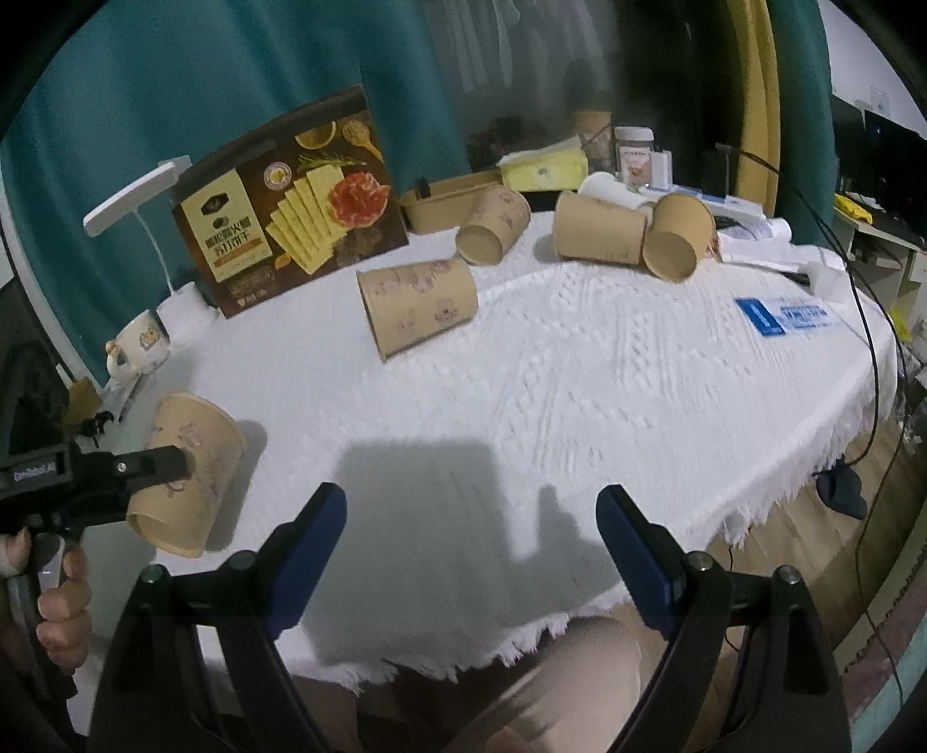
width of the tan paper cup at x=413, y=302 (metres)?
0.058 metres or so.

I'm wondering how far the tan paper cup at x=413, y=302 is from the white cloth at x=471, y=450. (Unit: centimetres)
It's about 11.6 centimetres.

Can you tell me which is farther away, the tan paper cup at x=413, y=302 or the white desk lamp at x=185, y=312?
The white desk lamp.

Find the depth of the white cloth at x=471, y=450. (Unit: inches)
Depth: 7.9 inches.

